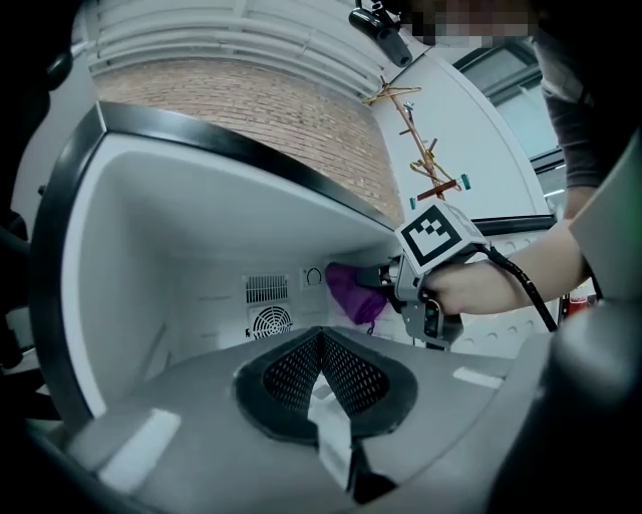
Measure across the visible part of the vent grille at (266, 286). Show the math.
Physical span ≈ 5.0 cm
Edges: (266, 275), (266, 300)
Span in pixels = 300 - 275 = 25 px
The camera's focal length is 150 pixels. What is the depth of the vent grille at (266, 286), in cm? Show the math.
Depth = focal length * physical span / span in pixels = 150 * 5.0 / 25 = 30.0 cm
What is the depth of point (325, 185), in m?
0.114
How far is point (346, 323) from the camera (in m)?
0.359
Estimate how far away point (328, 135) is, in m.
1.036
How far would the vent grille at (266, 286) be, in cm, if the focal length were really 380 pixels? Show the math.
Depth = focal length * physical span / span in pixels = 380 * 5.0 / 25 = 76.0 cm
